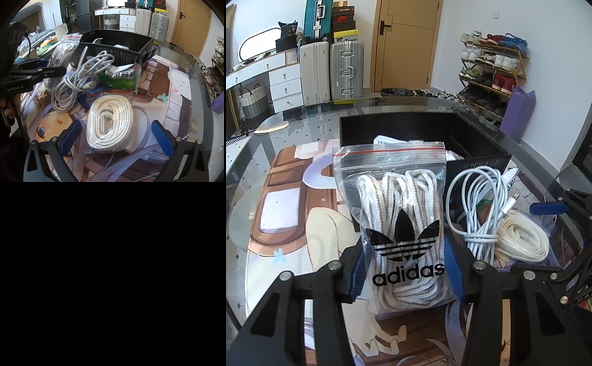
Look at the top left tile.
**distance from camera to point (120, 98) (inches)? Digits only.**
5.0

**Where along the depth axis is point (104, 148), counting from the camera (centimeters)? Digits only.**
7.8

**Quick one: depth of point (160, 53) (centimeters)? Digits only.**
27.0

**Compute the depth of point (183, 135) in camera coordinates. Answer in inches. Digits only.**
4.0

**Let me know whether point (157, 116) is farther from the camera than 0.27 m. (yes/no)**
no

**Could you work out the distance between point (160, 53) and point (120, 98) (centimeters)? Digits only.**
27.8

